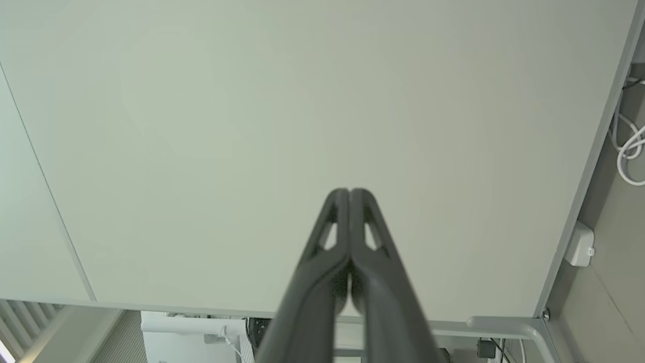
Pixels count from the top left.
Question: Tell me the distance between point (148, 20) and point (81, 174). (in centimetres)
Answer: Around 38.2 cm, point to point.

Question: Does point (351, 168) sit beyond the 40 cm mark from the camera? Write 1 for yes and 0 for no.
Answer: 1

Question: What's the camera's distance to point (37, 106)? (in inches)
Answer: Roughly 30.7 in from the viewpoint.

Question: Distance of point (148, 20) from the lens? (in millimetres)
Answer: Around 678 mm.

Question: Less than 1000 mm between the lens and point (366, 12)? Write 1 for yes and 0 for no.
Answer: 1

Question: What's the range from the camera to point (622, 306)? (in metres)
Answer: Looks like 0.707 m.

